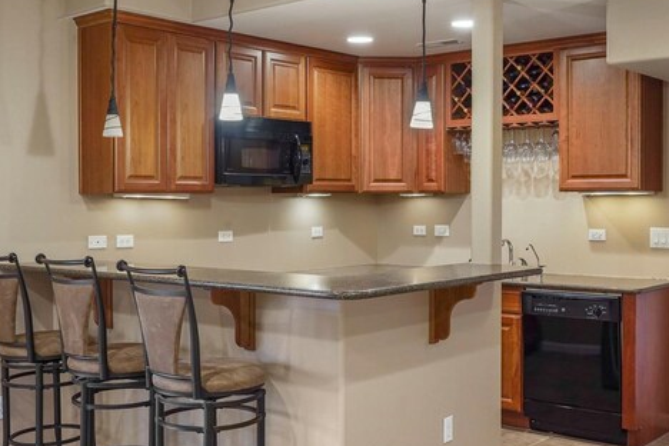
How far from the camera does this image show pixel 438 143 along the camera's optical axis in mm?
5769

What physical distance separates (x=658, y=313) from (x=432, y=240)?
1.78 m

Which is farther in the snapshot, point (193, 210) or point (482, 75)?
point (193, 210)

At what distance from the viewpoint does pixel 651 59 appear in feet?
13.6

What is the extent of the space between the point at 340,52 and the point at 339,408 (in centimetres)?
306

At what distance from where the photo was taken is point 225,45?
498cm

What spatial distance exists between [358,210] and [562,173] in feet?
5.59

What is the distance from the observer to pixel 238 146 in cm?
503

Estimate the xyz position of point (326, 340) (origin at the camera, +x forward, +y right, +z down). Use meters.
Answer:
(3.22, -0.03, 0.44)

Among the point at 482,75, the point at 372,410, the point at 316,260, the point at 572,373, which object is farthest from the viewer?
the point at 316,260

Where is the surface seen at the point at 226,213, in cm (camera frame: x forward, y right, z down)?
(536, -67, -6)

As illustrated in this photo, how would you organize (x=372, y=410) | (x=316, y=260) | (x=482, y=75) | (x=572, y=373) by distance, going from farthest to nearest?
(x=316, y=260) > (x=572, y=373) > (x=482, y=75) > (x=372, y=410)

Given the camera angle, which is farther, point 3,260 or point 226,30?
point 226,30

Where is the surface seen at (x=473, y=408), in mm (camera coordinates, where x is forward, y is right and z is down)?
(3911, 640, 849)

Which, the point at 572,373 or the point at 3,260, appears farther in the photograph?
the point at 572,373

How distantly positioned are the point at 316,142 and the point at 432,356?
2.29 metres

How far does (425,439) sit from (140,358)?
1244 mm

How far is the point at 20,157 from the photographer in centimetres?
436

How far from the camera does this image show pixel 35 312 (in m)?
4.46

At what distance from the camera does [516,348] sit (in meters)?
5.02

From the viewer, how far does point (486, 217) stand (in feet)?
13.5

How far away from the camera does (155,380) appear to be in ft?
10.6

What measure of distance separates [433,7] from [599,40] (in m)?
1.22
